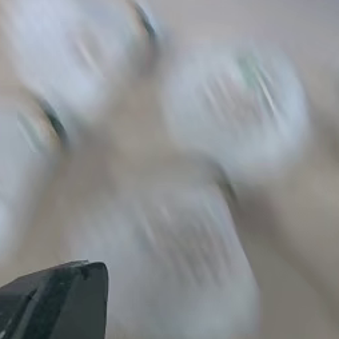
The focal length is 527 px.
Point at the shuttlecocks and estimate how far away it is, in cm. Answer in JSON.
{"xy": [232, 107], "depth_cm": 24.3}
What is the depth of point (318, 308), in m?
0.18
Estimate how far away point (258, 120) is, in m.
0.24
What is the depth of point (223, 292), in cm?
18.6
